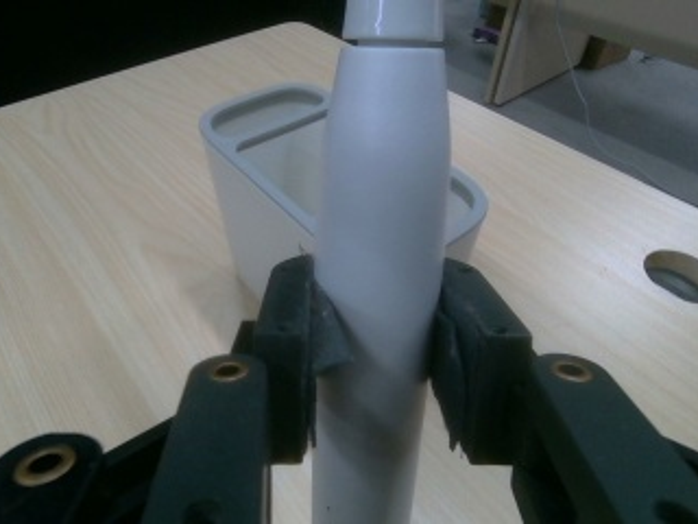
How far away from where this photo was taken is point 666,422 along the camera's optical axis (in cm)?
26.5

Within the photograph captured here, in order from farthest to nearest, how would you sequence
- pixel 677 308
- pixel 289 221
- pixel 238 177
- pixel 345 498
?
pixel 677 308
pixel 238 177
pixel 289 221
pixel 345 498

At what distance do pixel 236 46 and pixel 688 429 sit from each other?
55.5 cm

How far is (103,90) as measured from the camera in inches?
18.85

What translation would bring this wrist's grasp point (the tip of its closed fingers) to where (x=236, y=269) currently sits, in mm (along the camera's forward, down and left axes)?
(196, -1, 77)

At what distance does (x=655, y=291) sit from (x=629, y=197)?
0.10 meters

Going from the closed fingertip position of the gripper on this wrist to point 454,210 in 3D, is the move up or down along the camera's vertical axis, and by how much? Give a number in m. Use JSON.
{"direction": "up", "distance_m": 0.030}

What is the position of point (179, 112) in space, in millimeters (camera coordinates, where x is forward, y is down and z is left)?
(455, -146, 166)

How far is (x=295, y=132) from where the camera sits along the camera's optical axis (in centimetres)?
24.6

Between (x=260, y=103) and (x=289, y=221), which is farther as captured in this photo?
(x=260, y=103)

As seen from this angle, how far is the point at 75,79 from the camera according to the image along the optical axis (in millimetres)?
571

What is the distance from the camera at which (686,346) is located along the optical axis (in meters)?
0.30

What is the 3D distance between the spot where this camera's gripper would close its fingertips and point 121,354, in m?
0.22

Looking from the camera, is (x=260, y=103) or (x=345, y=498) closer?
(x=345, y=498)

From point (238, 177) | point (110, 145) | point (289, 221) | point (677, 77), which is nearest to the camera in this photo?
point (289, 221)

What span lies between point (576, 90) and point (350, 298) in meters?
2.15

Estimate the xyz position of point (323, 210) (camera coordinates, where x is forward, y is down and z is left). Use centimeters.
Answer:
(8.7, -0.9, 0.5)

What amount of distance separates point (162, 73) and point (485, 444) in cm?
54.3

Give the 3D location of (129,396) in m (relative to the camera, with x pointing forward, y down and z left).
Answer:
(0.258, 0.075, 0.122)

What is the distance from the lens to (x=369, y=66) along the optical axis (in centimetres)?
7.7

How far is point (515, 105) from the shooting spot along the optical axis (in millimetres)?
1822

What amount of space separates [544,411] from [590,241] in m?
0.33

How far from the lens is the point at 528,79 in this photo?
1.84 metres

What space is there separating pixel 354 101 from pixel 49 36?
0.62 meters

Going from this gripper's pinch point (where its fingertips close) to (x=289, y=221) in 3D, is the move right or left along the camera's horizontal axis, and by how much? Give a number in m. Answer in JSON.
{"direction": "left", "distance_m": 0.028}

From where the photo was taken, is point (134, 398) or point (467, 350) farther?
point (134, 398)

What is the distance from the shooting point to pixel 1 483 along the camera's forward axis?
52 millimetres
